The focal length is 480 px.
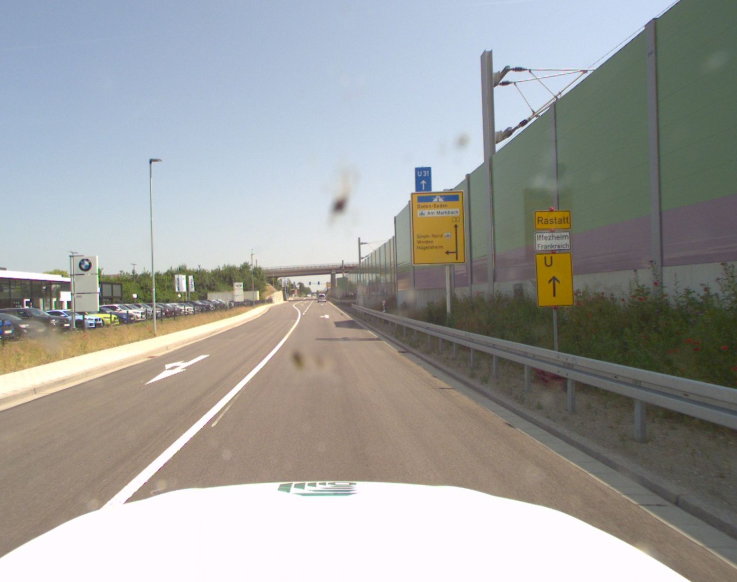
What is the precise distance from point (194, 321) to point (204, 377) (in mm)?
18561

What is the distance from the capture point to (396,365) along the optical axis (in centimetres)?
1164

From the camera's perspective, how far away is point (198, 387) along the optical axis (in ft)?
28.2

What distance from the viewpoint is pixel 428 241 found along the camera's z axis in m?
17.9

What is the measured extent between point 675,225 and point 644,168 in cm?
144

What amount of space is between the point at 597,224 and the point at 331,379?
7083mm

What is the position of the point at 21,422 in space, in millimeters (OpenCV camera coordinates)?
(-4935, 1836, 6265)

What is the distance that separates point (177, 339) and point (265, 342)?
4470 mm

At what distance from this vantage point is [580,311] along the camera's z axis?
10.4 metres

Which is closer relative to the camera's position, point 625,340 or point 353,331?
point 625,340

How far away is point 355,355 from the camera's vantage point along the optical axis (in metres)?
13.5

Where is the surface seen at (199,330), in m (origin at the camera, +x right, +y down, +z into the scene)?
(-8.85, 2.03, 24.06)

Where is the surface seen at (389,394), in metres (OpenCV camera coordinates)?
(0.28, 1.69, 8.10)

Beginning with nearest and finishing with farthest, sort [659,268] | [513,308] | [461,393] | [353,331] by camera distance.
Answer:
[461,393]
[659,268]
[513,308]
[353,331]

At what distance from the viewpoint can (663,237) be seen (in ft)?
31.9

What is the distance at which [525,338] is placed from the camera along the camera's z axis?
443 inches

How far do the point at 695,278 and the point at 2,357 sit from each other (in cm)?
1471

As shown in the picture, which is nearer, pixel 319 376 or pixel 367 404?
pixel 367 404

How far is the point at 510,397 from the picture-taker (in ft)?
25.2

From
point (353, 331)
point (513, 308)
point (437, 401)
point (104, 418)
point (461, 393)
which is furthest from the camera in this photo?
point (353, 331)

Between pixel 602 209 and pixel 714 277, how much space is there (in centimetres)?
336

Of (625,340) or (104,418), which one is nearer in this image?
(104,418)

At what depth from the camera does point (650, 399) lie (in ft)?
16.2
